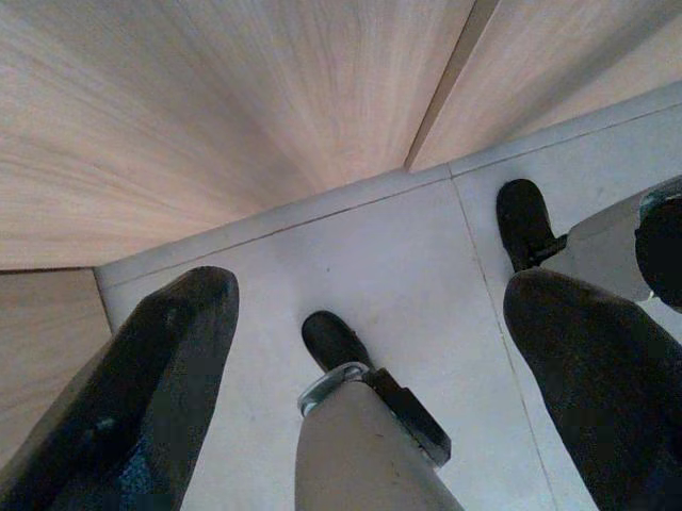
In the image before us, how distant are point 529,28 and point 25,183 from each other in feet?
1.03

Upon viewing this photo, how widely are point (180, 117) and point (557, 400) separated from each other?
22.9 cm

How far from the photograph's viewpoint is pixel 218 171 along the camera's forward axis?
0.36m

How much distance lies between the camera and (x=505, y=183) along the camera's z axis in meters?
0.65

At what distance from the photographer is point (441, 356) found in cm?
65.7

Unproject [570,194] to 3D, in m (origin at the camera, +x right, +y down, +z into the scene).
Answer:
(0.348, -0.087, 0.654)

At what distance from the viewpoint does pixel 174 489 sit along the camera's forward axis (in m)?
0.07

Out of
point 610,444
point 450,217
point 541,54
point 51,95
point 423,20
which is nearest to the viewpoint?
point 610,444

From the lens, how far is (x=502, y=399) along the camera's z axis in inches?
25.86

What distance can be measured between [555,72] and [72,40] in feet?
1.20

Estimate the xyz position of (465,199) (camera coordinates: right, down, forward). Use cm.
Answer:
(18.6, -7.8, 65.2)

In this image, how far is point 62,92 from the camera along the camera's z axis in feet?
0.59

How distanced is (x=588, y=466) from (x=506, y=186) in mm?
621

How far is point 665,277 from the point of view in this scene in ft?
1.03

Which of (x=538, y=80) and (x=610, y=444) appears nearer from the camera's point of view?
(x=610, y=444)

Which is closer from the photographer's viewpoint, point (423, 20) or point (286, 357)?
point (423, 20)

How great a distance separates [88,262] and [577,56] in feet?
1.98

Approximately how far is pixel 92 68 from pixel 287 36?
0.08m

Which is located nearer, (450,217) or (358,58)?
(358,58)

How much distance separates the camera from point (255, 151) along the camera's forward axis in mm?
344

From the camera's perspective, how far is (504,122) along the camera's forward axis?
51.2cm

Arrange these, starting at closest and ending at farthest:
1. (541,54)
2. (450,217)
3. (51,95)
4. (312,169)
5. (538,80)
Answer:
1. (51,95)
2. (541,54)
3. (538,80)
4. (312,169)
5. (450,217)

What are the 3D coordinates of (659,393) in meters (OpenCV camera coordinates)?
(0.045, 0.020, 0.061)
